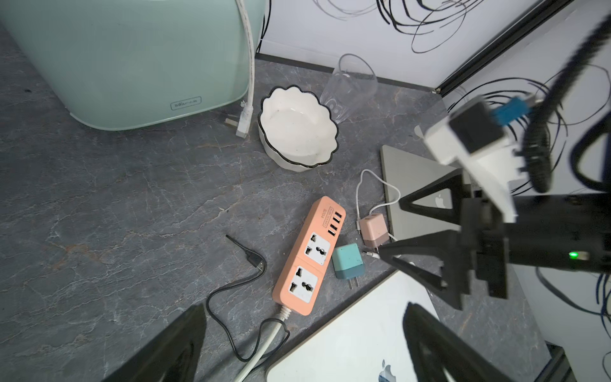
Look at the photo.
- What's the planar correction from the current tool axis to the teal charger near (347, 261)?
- right 6.7 centimetres / down 14.5 centimetres
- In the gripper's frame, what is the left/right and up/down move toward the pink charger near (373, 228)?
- right 11.9 centimetres / down 12.3 centimetres
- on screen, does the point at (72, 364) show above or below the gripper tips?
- below
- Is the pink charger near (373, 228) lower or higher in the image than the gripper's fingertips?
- higher
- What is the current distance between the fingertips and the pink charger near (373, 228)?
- 28.9 centimetres
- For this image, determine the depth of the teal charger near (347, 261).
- 32.4 centimetres
